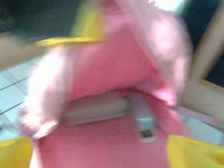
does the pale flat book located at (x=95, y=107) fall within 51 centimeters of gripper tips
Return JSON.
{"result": true}
